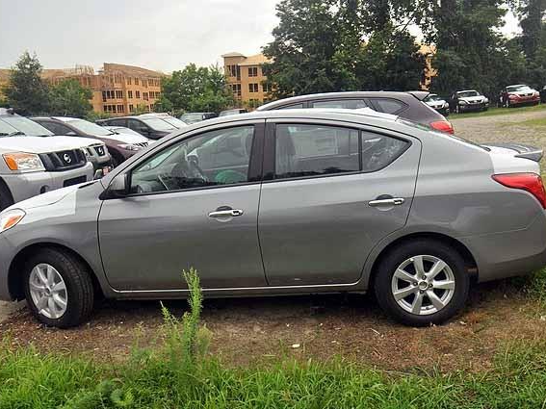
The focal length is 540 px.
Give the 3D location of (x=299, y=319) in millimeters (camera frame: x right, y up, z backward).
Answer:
(196, -870, -4060)

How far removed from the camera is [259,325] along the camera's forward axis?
13.2ft

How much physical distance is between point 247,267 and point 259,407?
1216 millimetres

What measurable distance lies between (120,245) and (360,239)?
5.68 ft

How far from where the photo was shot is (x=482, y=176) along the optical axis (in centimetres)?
372

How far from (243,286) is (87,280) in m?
1.20

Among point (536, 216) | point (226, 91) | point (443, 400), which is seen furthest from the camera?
point (226, 91)

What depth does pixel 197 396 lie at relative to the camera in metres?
2.92

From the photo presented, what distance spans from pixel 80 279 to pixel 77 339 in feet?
1.42

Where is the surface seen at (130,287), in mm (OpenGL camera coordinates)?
(-1062, -617, -4036)

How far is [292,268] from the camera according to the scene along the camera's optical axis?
12.5ft

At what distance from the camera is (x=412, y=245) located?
370cm

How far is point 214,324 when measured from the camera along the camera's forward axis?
4084mm

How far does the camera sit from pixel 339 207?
3.71 metres

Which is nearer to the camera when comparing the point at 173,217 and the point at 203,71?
the point at 173,217

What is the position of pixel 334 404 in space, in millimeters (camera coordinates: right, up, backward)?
(317, -1031, -2774)

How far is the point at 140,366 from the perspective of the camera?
3.12 metres

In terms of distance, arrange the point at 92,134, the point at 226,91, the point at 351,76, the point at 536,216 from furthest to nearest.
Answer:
the point at 226,91
the point at 351,76
the point at 92,134
the point at 536,216

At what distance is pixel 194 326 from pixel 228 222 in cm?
95

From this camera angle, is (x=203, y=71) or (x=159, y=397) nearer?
(x=159, y=397)

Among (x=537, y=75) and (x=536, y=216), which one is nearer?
(x=536, y=216)

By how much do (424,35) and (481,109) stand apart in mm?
10801

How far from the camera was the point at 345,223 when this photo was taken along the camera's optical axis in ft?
12.2
